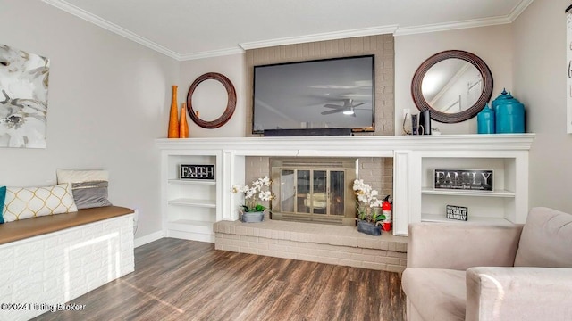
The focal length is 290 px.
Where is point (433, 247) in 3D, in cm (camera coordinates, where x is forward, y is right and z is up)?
(163, 83, -49)

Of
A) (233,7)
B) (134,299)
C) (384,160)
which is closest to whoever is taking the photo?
(134,299)

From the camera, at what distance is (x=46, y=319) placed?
6.05ft

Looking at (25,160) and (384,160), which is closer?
(25,160)

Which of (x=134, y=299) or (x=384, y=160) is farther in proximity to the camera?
(x=384, y=160)

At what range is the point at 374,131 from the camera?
3.11 meters

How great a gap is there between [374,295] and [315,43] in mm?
2644

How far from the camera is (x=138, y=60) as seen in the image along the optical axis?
10.9 ft

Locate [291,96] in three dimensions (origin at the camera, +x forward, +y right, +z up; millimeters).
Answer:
(3359, 68, 744)

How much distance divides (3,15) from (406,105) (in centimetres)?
355

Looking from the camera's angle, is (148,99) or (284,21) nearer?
(284,21)

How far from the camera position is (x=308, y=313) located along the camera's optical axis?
1926 millimetres

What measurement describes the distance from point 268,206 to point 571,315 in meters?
2.80

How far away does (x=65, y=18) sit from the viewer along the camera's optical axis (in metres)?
2.58

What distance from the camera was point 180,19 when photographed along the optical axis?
2828mm

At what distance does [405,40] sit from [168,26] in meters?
2.49

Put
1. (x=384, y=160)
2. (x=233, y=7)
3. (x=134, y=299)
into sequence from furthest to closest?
1. (x=384, y=160)
2. (x=233, y=7)
3. (x=134, y=299)

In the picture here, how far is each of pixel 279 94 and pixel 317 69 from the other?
53 cm

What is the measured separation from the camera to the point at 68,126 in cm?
261

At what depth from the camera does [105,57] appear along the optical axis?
294 centimetres

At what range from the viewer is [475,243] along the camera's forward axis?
1610mm

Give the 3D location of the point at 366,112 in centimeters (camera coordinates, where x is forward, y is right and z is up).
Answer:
(310, 87, 51)

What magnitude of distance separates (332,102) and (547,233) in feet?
7.24
